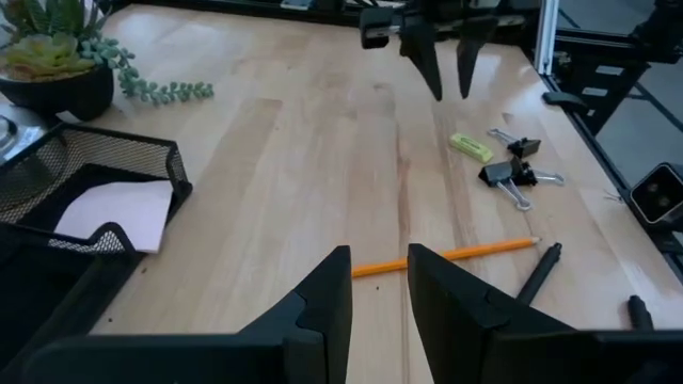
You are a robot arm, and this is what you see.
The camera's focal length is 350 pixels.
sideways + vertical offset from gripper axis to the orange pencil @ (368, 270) Go 8 millimeters to the right and 87 millimeters down.
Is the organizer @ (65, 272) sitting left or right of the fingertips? I'd say left.
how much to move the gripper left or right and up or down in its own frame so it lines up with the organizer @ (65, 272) In the tool frame, pointing the fingers straight at the organizer @ (65, 272) calls for a shift of 195 millimeters to the left and 70 millimeters down.
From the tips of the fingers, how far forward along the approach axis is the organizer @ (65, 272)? Something like 98 millimeters.
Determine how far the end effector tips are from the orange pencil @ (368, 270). 157 millimeters, roughly.
